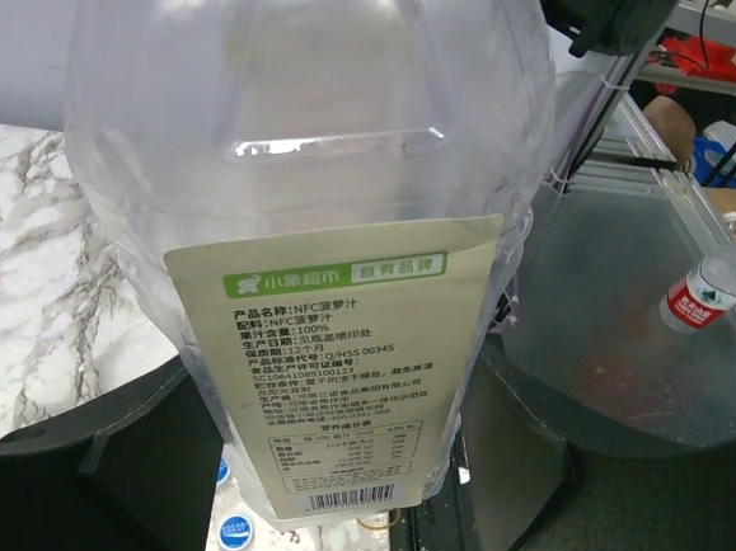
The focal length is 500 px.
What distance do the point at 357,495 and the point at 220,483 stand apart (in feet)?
1.117

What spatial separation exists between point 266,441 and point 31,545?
0.202 ft

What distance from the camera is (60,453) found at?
6.3 cm

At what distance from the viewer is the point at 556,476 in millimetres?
68

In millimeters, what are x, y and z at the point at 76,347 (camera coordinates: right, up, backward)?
(-302, -75, -511)

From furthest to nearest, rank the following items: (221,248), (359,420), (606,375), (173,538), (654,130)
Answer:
(654,130) > (606,375) > (359,420) > (173,538) > (221,248)

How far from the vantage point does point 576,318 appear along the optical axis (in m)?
0.657

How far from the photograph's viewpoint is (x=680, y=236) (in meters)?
0.816

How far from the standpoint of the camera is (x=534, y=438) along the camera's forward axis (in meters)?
0.077

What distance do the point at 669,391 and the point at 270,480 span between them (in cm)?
62.1

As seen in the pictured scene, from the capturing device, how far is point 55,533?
6.3 cm

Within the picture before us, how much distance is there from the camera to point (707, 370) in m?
0.639

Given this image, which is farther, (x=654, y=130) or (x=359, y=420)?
(x=654, y=130)

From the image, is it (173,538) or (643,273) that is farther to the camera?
(643,273)

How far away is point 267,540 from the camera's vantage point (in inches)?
16.85

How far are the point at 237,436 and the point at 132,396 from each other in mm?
31

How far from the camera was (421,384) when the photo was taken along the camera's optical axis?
112 mm

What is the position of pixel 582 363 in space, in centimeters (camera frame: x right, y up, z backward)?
(26.4, -10.9, -61.0)

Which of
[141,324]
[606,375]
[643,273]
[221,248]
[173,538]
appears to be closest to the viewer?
[221,248]

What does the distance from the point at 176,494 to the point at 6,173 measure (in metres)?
0.726

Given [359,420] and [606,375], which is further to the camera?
[606,375]

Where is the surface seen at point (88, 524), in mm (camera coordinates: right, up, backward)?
(-39, -35, -68)

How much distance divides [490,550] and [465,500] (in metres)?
0.411
